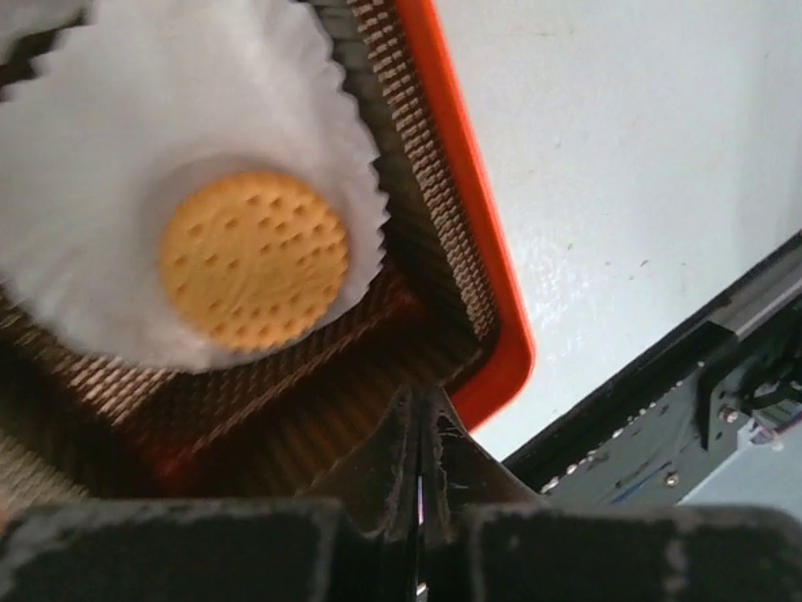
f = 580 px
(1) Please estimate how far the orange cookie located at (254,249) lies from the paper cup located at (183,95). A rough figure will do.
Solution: approximately 4 centimeters
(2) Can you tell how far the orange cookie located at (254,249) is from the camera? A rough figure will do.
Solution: approximately 15 centimeters
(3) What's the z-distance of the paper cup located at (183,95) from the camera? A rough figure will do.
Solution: approximately 13 centimeters
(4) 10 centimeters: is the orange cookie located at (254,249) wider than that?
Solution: no
